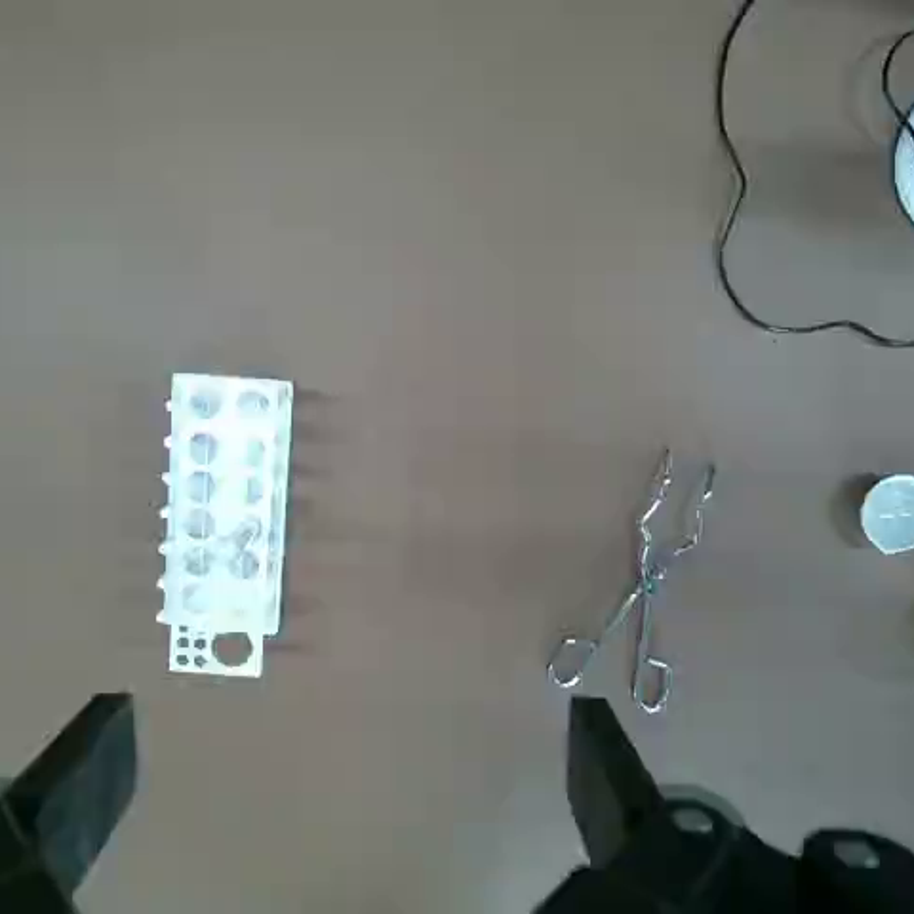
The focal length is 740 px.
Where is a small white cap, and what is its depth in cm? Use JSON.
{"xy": [901, 503], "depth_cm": 62.6}
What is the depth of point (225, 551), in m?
0.544
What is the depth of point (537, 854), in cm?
68.6
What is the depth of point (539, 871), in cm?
68.8
